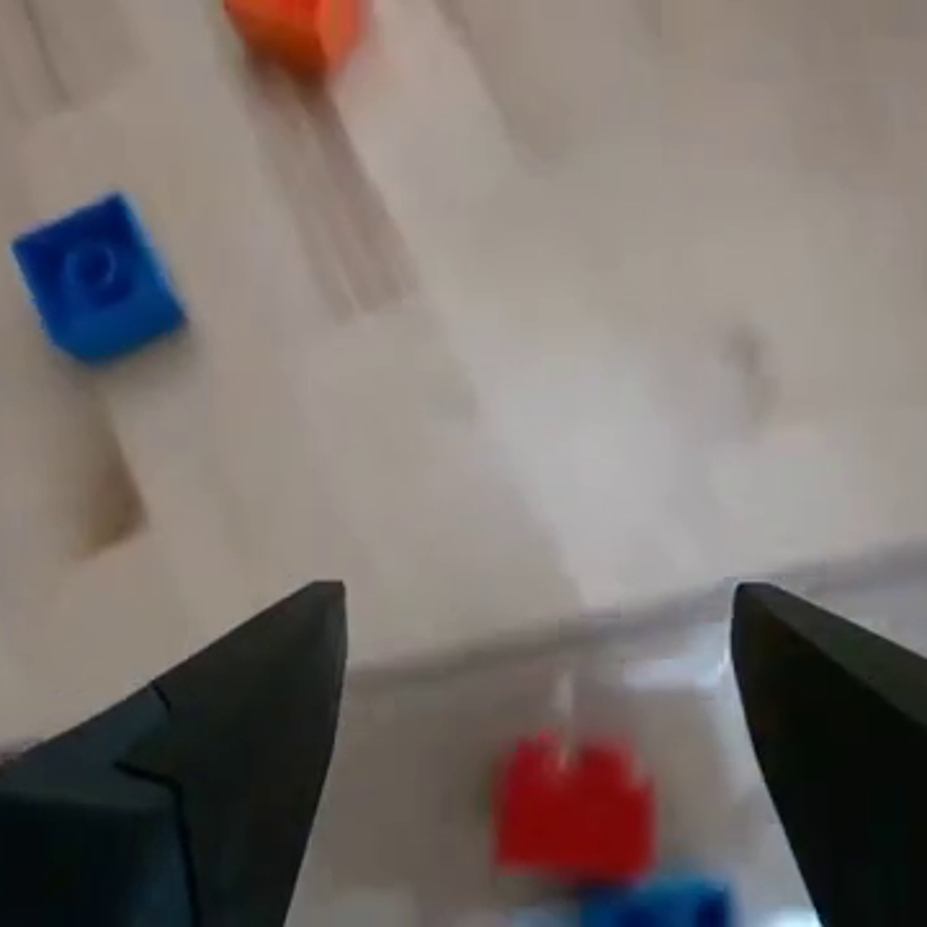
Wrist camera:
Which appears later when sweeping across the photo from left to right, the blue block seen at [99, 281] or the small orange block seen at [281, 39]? the small orange block
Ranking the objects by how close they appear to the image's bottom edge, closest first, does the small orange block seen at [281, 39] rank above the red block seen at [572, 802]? no
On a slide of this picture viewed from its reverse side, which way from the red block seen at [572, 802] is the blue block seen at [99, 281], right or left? right
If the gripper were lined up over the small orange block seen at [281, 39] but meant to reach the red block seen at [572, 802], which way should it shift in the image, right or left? right
